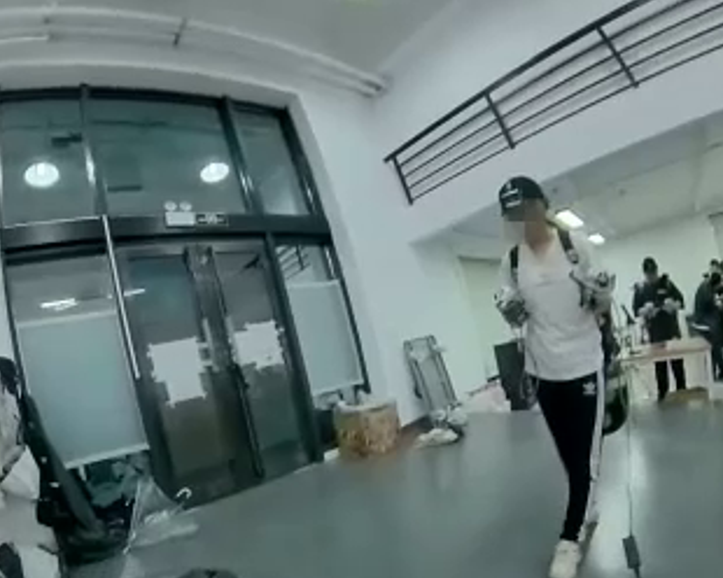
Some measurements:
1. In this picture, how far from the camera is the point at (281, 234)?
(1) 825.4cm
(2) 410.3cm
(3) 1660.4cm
2
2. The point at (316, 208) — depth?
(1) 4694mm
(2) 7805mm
1
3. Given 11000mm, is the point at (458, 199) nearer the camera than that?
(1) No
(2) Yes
2
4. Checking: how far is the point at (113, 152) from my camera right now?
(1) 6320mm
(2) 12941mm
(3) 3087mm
3
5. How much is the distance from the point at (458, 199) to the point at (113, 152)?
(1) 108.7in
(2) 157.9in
2
